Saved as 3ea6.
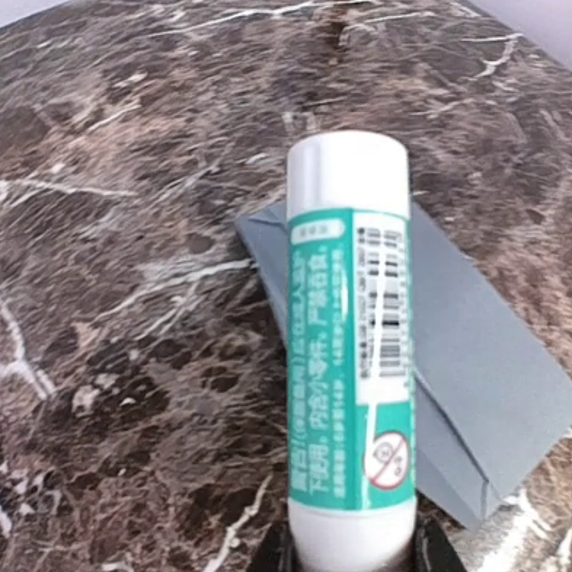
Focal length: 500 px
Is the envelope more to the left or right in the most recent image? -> Right
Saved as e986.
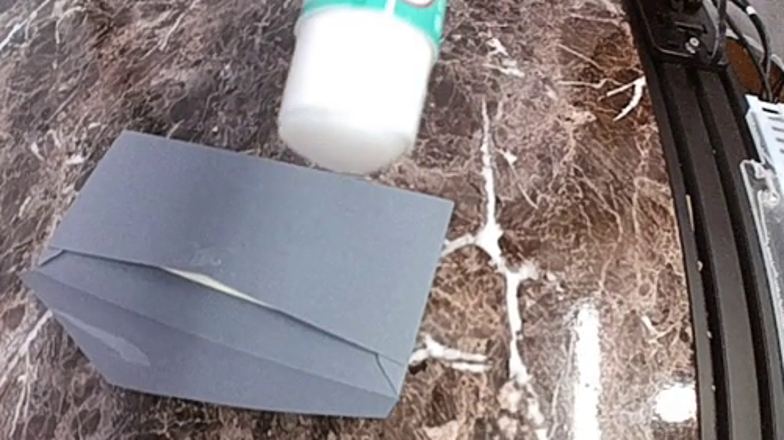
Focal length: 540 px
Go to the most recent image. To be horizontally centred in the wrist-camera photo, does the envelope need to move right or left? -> Right
